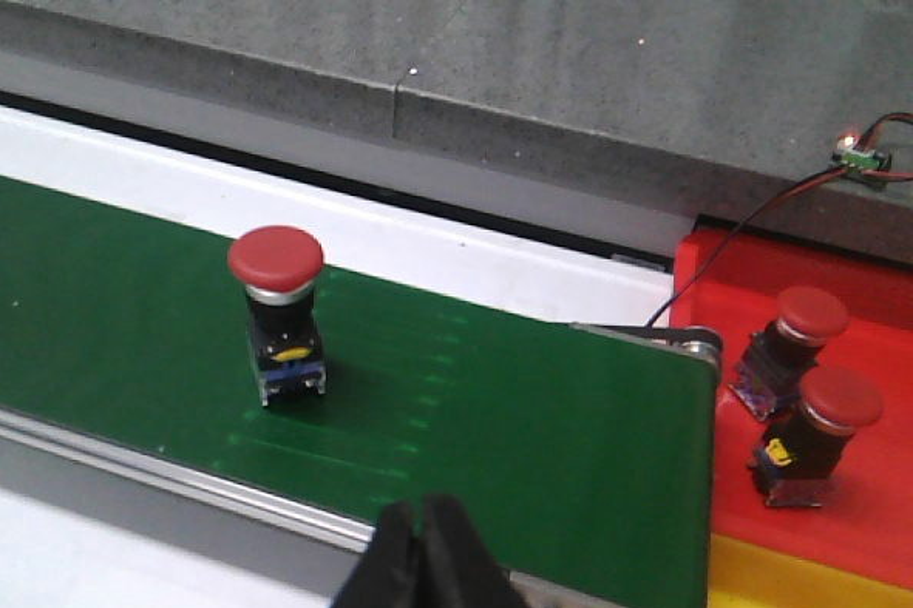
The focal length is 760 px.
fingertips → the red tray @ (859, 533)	368 mm.
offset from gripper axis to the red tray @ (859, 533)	226 mm right; 157 mm down.
